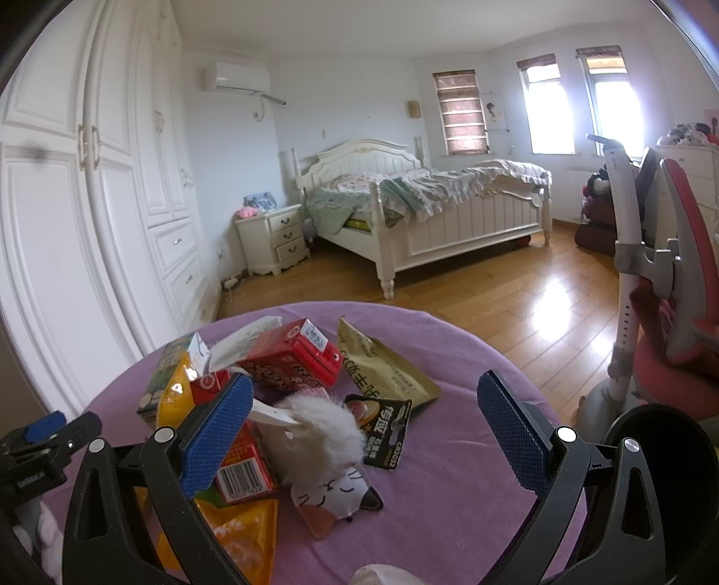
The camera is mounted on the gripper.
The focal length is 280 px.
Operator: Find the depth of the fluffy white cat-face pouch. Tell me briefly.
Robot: It's about 0.15 m away.
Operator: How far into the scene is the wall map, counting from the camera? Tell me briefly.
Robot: I can't find the wall map in this picture.
